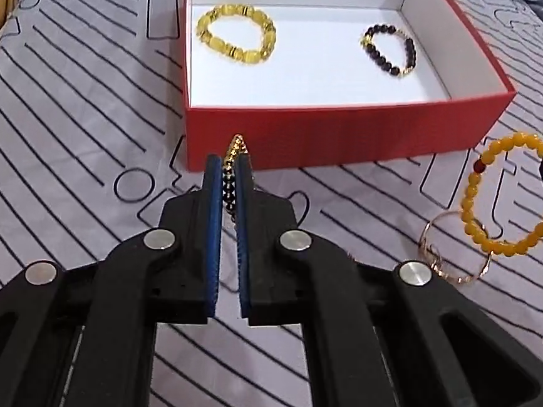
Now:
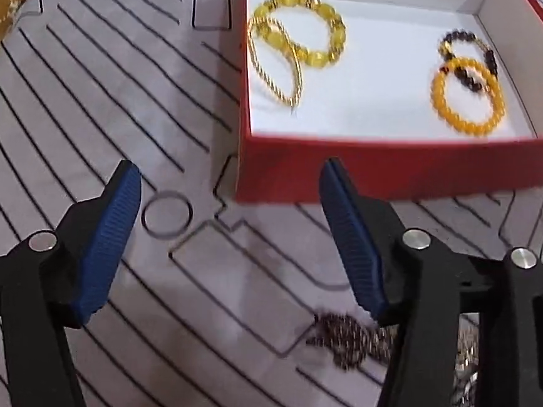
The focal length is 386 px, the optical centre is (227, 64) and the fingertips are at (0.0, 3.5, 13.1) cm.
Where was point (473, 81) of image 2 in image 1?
[392, 65]
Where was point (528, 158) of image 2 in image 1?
[444, 120]
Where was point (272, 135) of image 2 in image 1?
[204, 107]
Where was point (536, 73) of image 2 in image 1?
[450, 53]
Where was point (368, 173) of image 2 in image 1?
[295, 139]
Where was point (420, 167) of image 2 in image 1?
[343, 132]
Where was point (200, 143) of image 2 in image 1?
[157, 128]
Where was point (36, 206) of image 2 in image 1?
[29, 187]
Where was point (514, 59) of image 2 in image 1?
[432, 44]
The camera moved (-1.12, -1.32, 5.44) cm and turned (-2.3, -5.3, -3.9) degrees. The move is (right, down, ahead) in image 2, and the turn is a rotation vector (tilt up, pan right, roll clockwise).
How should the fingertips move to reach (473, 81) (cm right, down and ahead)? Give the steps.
In image 1: (392, 65)
Lens distortion: too large to triangulate
Depth by eye ≈ 24.5 cm
Right of the camera ≈ 18.3 cm
Down from the camera ≈ 1.3 cm
From the fingertips = (right, down, depth) − fingertips = (18.3, 1.3, 24.5) − (0.0, 3.5, 13.1) = (18.3, -2.2, 11.4) cm
Is that point where the fingertips would close? no
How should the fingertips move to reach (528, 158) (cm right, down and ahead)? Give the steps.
In image 1: (444, 120)
Lens distortion: too large to triangulate
Depth by eye ≈ 15.4 cm
Right of the camera ≈ 16.0 cm
Down from the camera ≈ 5.0 cm
From the fingertips = (right, down, depth) − fingertips = (16.0, 5.0, 15.4) − (0.0, 3.5, 13.1) = (16.0, 1.5, 2.3) cm
Is that point where the fingertips would close? no
